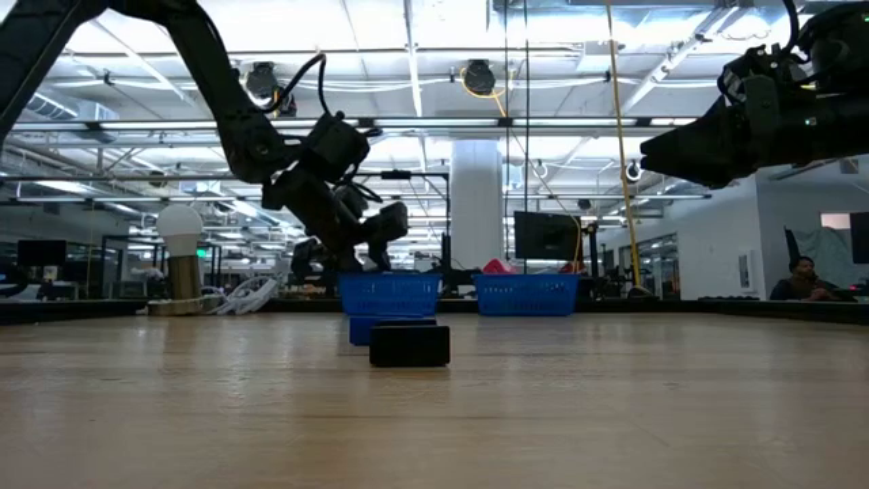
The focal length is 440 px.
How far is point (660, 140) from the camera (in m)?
0.438
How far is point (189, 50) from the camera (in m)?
0.486
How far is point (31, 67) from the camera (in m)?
0.416
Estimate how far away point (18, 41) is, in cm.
41.1
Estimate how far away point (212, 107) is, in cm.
51.3
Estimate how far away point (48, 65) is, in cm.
44.6
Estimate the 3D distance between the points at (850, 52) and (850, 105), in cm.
4.8
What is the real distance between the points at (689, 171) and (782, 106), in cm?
9.7
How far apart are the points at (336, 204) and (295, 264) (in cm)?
12.1
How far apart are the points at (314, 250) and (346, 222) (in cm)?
8.5
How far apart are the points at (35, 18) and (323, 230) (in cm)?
34.0
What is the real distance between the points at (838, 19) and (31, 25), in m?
0.742
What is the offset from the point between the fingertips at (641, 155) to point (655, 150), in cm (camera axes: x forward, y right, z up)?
-3.3, -0.2, -0.1
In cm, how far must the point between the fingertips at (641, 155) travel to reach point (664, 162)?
3.5
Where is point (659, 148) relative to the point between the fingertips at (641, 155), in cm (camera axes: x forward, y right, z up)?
-3.6, 0.1, 0.0
